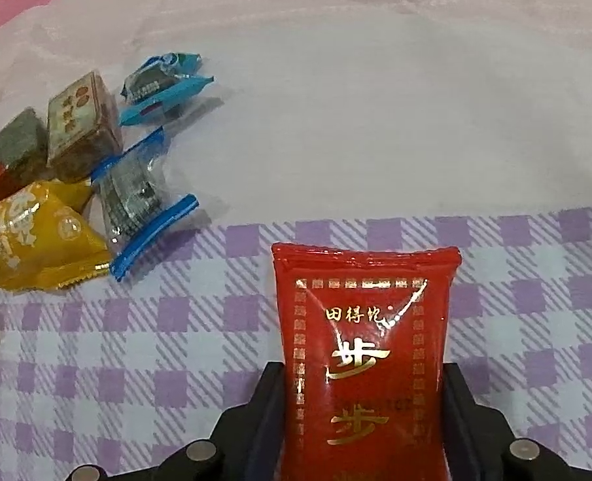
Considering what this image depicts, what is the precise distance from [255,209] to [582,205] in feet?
0.422

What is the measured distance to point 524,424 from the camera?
0.347ft

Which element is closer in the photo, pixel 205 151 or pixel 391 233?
pixel 391 233

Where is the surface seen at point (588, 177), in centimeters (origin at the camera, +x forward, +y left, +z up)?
(13.5, -12.0, 3.0)

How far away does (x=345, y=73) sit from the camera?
0.169 meters

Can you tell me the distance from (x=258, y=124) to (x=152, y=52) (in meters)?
0.093

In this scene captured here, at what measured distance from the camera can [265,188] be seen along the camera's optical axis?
15.2cm

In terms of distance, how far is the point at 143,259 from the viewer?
147mm

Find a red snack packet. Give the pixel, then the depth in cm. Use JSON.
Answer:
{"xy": [364, 388], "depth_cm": 10.1}

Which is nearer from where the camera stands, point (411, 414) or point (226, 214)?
point (411, 414)

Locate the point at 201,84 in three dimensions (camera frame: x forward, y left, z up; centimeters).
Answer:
(15.9, 4.1, 6.5)

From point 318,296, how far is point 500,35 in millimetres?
168

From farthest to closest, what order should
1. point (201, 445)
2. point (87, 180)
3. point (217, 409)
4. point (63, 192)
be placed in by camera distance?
point (87, 180), point (63, 192), point (217, 409), point (201, 445)

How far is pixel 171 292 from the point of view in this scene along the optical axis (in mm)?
141

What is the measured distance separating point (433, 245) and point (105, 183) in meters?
0.125

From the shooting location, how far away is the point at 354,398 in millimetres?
100

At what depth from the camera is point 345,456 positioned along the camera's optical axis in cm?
9.5

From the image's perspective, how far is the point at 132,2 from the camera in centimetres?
22.8
